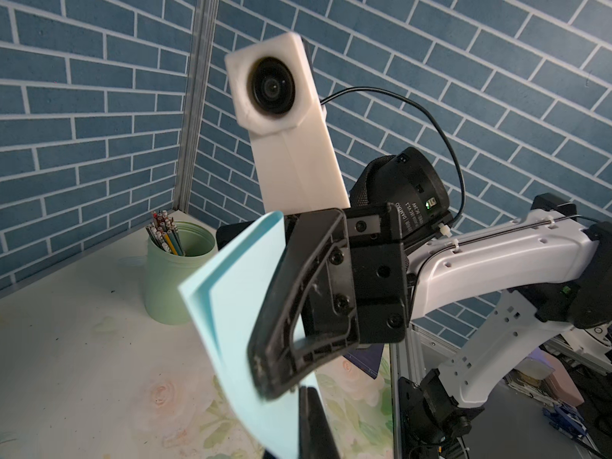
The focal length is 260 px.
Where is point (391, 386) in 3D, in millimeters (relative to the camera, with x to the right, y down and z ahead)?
(191, 330, 561)

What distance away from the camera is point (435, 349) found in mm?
718

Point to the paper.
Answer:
(235, 290)

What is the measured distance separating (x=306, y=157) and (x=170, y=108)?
0.647 metres

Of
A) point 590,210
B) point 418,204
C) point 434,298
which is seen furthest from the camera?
point 590,210

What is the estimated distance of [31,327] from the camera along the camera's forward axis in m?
0.383

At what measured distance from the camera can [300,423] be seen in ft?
0.237

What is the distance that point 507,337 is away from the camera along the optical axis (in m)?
0.347

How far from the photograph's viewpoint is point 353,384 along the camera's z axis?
1.719 ft

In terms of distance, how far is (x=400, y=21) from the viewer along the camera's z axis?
1.708 ft

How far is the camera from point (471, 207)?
607 mm

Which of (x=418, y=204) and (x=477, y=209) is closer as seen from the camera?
(x=418, y=204)

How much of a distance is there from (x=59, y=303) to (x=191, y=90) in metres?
0.513

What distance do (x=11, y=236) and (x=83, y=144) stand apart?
0.593 feet

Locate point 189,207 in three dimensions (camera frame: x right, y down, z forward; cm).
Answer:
(-37.1, -6.3, 81.2)

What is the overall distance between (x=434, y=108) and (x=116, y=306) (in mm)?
725

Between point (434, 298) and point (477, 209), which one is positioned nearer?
point (434, 298)

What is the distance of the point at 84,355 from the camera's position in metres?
0.381
